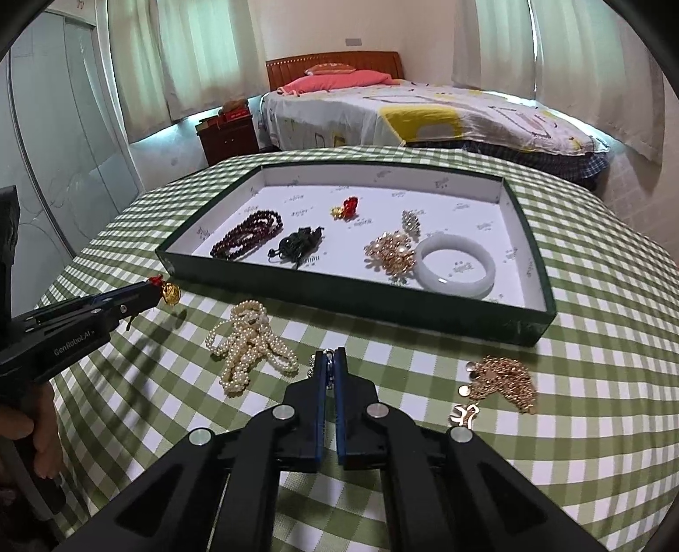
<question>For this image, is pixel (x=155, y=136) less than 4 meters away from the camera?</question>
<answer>Yep.</answer>
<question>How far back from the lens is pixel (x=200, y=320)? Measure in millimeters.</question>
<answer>194 millimeters.</answer>
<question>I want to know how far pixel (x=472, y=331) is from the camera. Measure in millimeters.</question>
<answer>152 millimeters.</answer>
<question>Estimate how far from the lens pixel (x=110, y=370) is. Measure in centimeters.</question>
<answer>15.9 centimeters.</answer>
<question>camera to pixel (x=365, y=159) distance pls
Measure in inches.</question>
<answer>16.3 inches.</answer>
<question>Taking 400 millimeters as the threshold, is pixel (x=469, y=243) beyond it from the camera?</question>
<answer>Nope.</answer>
